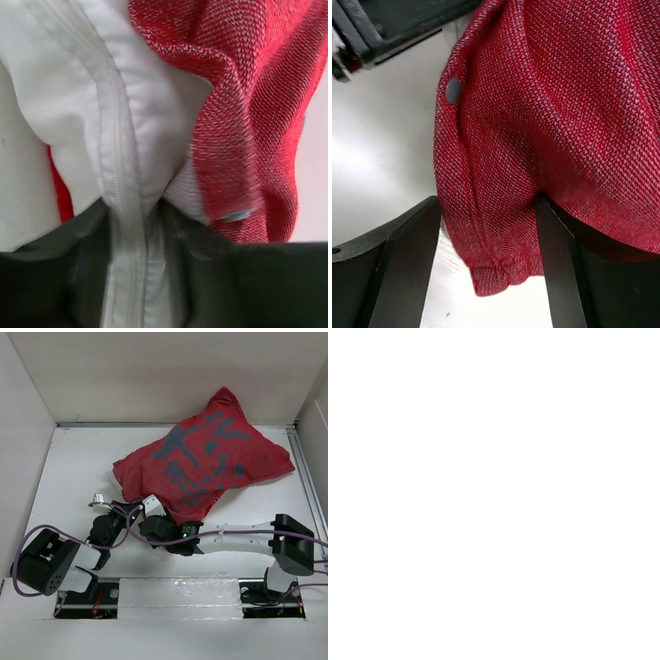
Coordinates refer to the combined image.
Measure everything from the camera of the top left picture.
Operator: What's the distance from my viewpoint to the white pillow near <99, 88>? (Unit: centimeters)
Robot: Along the camera's viewing axis, the white pillow near <99, 88> is 10.4 cm out.
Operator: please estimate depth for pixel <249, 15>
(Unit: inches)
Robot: Measured from the camera, pixel <249, 15> is 3.6 in away.
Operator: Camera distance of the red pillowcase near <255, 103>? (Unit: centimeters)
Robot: In camera coordinates, the red pillowcase near <255, 103> has a depth of 11.8 cm.
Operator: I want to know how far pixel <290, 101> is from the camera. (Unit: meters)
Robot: The estimated depth of pixel <290, 101> from the camera is 0.118 m.
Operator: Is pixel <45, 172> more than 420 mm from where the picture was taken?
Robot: No.
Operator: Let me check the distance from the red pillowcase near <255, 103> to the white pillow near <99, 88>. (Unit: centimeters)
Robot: The white pillow near <99, 88> lies at a distance from the red pillowcase near <255, 103> of about 6.7 cm.
